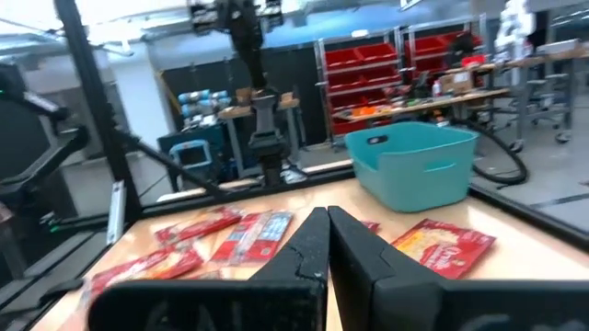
What's the depth of the bin at pixel 415,165 in this frame, in meters? Reply in plain English.

Estimated at 0.50m.

What's the depth of the spot at pixel 217,116 in this frame, in meters? Reply in plain English.

Estimated at 2.83m.

What's the depth of the spot at pixel 197,135 in this frame, in meters? Reply in plain English.

Estimated at 2.77m.

What's the depth of the spot at pixel 417,119 in this frame, in meters? Reply in plain English.

Estimated at 3.20m.

What's the depth of the spot at pixel 284,108 in this frame, in meters? Reply in plain English.

Estimated at 2.84m.

What's the depth of the spot at pixel 410,108 in this frame, in meters? Reply in plain English.

Estimated at 3.05m.

Depth check: which is nearer the camera, the spot at pixel 433,108 or the spot at pixel 196,241? Reply in plain English.

The closer one is the spot at pixel 196,241.

